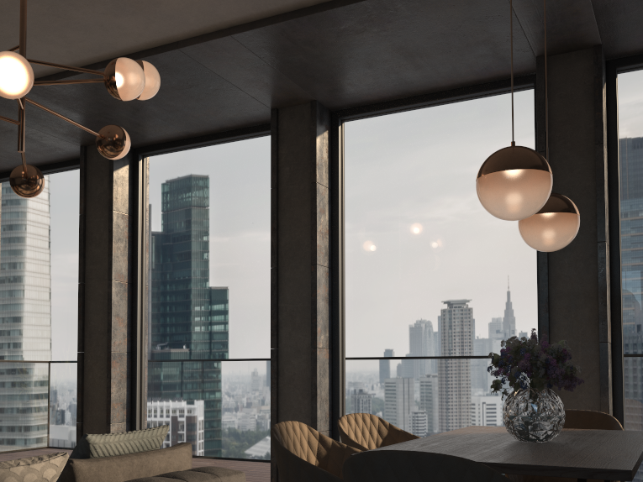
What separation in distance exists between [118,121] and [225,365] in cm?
211

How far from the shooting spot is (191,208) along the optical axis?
6.29 metres

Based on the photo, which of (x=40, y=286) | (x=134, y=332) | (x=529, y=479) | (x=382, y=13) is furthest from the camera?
(x=40, y=286)

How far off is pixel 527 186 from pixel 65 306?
536 cm

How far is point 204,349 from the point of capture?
602cm

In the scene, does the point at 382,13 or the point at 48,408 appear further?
the point at 48,408

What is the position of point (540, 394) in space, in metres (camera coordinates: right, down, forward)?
(0.77, 0.54, 2.61)

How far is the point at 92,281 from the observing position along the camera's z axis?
248 inches

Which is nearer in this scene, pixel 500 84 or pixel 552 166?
pixel 552 166

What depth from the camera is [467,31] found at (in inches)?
180

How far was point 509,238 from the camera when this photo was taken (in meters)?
5.10

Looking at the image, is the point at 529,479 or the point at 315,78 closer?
the point at 529,479

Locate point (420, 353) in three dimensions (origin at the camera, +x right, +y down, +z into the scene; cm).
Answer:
(70, 79, 523)

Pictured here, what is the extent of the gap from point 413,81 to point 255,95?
111 cm

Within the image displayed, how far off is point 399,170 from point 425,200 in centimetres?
31

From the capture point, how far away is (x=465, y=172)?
5314 millimetres

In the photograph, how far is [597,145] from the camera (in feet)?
15.3

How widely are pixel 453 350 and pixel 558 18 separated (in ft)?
7.05

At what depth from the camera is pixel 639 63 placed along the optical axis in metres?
4.91

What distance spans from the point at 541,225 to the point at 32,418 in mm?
5455

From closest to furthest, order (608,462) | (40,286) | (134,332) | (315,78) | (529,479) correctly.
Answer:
(608,462)
(529,479)
(315,78)
(134,332)
(40,286)

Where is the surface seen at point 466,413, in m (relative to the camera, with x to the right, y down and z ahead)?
(0.99, 1.18, 5.02)

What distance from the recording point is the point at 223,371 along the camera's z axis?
19.4 feet
